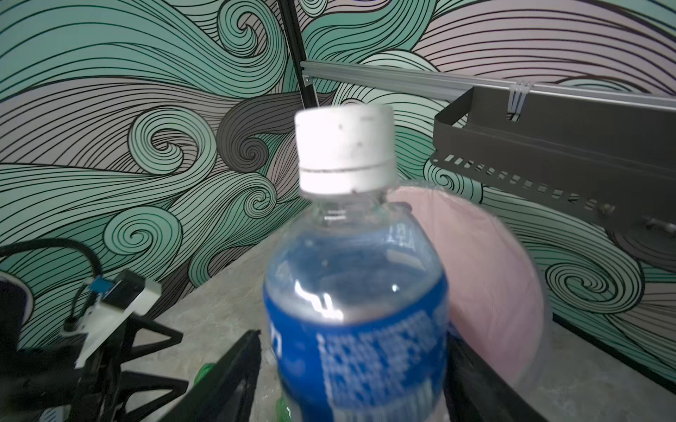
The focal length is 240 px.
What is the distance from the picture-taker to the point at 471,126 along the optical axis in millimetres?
381

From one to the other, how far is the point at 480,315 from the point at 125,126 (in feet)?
2.376

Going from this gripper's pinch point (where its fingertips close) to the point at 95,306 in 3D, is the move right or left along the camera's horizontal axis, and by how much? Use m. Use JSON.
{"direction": "left", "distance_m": 0.285}

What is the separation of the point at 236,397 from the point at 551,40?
453 mm

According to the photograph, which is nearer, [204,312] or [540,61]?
[540,61]

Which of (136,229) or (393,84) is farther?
(136,229)

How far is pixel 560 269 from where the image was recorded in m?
0.448

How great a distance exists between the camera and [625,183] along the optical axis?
197 mm

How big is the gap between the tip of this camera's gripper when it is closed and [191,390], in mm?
51

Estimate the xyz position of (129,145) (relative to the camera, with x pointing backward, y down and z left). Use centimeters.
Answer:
(-49.5, -12.1, 45.5)

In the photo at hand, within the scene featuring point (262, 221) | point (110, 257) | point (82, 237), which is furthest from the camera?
point (262, 221)

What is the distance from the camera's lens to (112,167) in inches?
19.24

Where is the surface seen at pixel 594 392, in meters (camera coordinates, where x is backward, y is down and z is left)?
(-0.388, 0.285, -0.402)

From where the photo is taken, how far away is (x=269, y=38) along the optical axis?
596mm

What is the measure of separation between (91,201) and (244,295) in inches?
14.45

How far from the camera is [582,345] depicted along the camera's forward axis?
0.433 meters

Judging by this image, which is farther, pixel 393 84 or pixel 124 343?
pixel 393 84

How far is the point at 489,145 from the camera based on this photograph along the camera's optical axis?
10.33 inches

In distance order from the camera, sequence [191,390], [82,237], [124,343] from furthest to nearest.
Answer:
[82,237]
[124,343]
[191,390]

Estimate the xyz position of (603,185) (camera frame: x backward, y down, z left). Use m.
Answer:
(-0.208, -0.018, -0.224)

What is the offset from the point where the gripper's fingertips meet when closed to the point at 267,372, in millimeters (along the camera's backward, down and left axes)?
(-391, 265, 162)

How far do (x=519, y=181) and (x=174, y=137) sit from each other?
65.9cm

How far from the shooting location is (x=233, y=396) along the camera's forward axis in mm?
79

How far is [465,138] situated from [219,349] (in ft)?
2.036

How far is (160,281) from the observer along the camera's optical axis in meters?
0.641

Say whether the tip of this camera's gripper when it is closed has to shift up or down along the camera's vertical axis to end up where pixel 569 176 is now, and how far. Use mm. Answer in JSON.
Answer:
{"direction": "up", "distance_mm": 78}

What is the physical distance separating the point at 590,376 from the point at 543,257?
0.625 feet
